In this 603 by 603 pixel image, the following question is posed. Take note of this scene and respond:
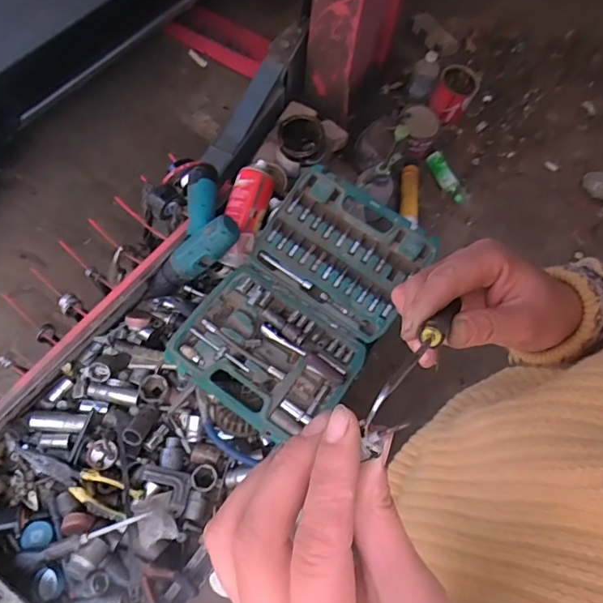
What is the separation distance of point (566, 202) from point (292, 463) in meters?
2.013

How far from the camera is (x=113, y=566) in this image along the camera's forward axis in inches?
25.09

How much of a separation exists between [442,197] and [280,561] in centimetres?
173.7

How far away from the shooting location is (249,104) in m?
1.689

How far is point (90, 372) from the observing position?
2.392 feet

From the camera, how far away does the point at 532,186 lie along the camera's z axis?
1855 millimetres

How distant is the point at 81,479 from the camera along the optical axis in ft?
2.177

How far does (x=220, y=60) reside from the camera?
1826 millimetres

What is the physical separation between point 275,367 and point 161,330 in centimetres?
20.3

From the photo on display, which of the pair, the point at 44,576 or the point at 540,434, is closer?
the point at 540,434

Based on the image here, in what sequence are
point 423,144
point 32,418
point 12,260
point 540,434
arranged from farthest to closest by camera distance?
point 423,144, point 12,260, point 32,418, point 540,434

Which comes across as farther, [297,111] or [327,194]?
[297,111]

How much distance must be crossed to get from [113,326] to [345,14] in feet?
3.745

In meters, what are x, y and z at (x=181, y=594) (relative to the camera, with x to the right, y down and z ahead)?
(-0.145, 0.355, 0.590)

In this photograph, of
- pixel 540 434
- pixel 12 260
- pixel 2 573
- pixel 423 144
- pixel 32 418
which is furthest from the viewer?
pixel 423 144

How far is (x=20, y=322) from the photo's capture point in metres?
1.453

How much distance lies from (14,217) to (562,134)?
2172 mm

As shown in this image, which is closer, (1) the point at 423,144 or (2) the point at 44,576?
(2) the point at 44,576

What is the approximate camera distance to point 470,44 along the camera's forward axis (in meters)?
2.160

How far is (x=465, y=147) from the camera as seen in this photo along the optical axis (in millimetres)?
1877

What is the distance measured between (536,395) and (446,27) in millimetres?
2287

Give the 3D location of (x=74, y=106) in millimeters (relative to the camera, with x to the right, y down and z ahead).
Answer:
(-795, -684, 1716)

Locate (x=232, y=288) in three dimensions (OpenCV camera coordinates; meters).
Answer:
(-0.107, -0.021, 0.751)
